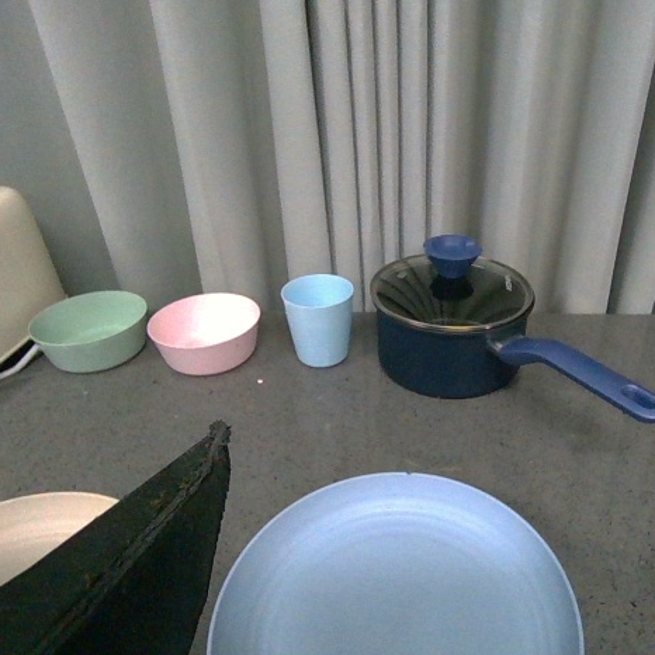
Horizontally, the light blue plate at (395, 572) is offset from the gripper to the left.
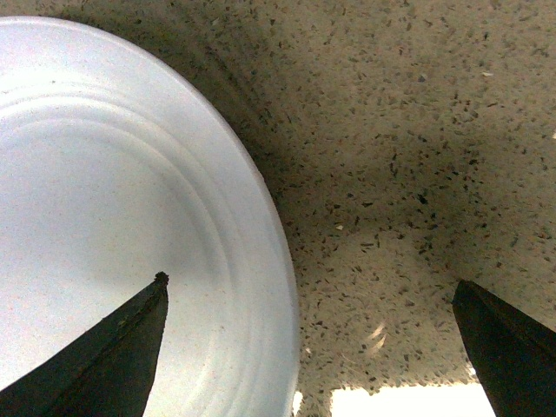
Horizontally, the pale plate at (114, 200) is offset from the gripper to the left.
